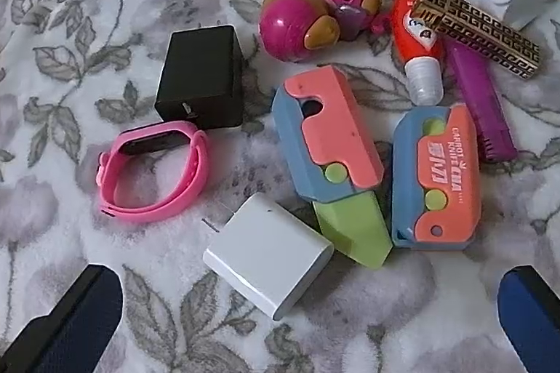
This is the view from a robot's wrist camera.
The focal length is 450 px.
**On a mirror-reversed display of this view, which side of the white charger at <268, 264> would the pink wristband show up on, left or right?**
Right

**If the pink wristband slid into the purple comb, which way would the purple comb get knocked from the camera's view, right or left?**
Right

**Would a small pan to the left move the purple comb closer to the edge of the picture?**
Yes

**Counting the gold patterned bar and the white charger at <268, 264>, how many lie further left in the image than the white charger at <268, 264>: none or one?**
None

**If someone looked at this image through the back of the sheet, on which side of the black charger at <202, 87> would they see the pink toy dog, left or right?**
Left

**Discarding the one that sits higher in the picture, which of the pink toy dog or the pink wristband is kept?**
The pink wristband

